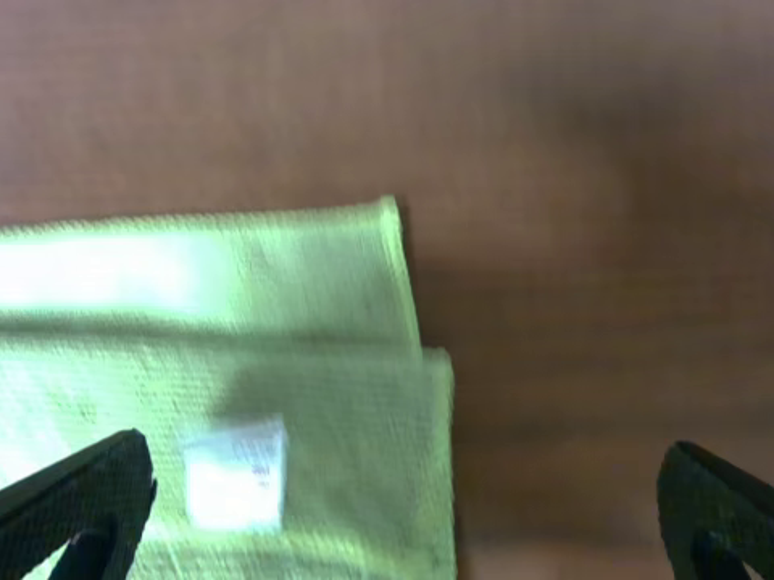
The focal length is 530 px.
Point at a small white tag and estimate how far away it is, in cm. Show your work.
Pixel: (233, 472)
Edge pixels: (234, 429), (234, 530)
Apparent span = 530 - 429 = 101 px
Physical span ≈ 2.5 cm
Distance from the camera = focal length * physical span / apparent span = 530 * 2.5 / 101 = 13.1 cm
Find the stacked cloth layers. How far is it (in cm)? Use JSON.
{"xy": [134, 324], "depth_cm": 14.8}
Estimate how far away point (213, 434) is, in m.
0.139
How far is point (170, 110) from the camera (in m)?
0.166
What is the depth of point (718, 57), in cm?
16.1
